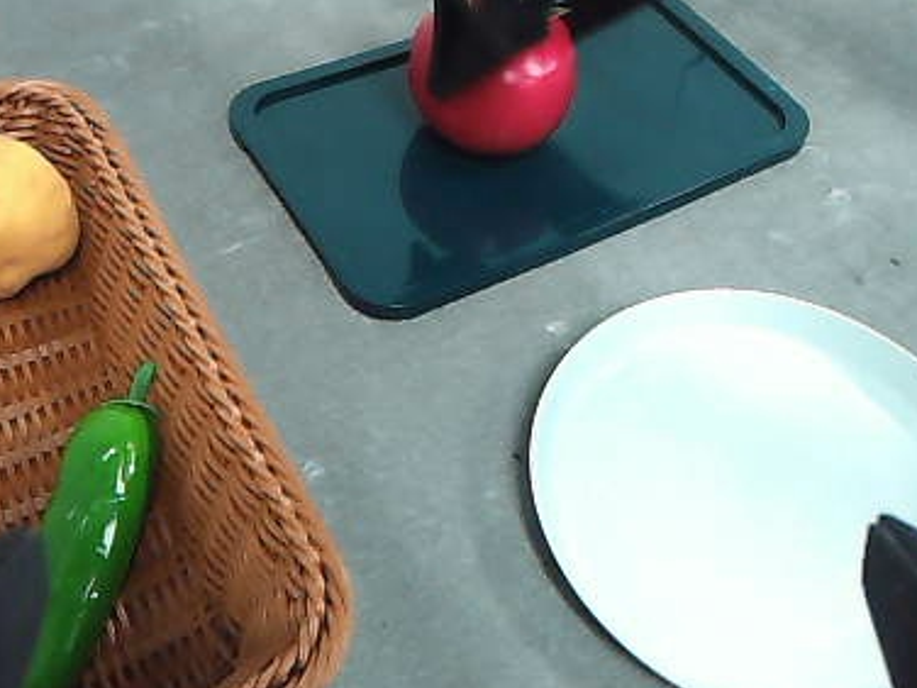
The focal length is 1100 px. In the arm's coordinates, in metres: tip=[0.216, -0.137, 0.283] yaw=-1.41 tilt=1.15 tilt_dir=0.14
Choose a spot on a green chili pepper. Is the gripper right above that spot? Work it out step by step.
Green chili pepper: at (93, 542)
Spot straight below the gripper: below the picture
Error right in the picture ≈ -0.111 m
Error up in the picture ≈ 0.132 m
Picture right, in the arm's axes = (cos(yaw), sin(yaw)) = (cos(-1.41), sin(-1.41)) = (0.160, -0.987)
Picture up, in the arm's axes = (-sin(yaw), cos(yaw)) = (0.987, 0.160)
Move = error right × picture right + error up × picture up = -0.111 × (0.160, -0.987) + 0.132 × (0.987, 0.160) = (0.113, 0.131) m
Goal = tip + move = (0.216, -0.137) + (0.113, 0.131) = (0.329, -0.006) m
Length of the move = √(0.113² + 0.131²) = 0.173 m
Lined up (within 0.02 m)? 0.173 ≥ 0.02, so no
